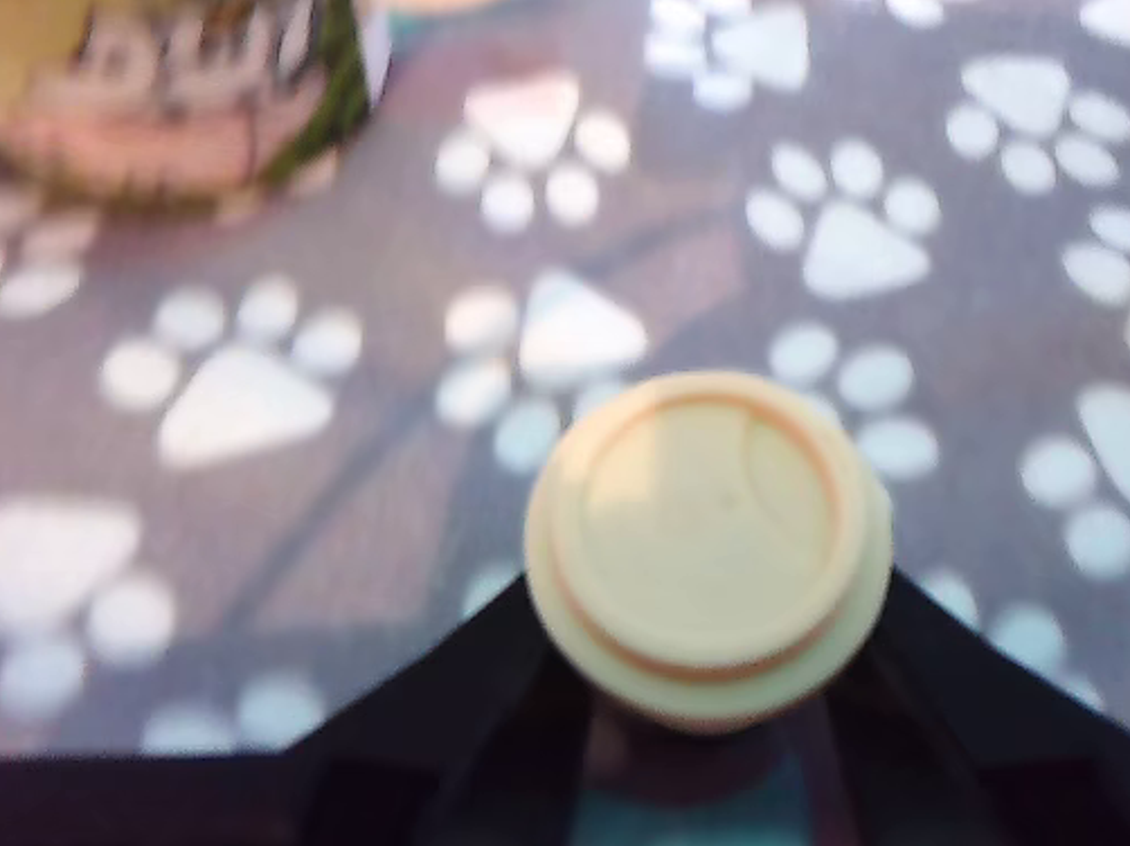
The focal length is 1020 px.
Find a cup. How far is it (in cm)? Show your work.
Pixel: (712, 525)
Opposite edges: (580, 421), (833, 674)
Size in the image = √((833 − 580)² + (674 − 421)²) = 358 px
Real size ≈ 3.4 cm
Distance from the camera = focal length × real size / size in the image = 1020 × 3.4 / 358 = 9.7 cm
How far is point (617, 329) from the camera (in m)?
0.155
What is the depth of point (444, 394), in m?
0.147
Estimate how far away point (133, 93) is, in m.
0.139
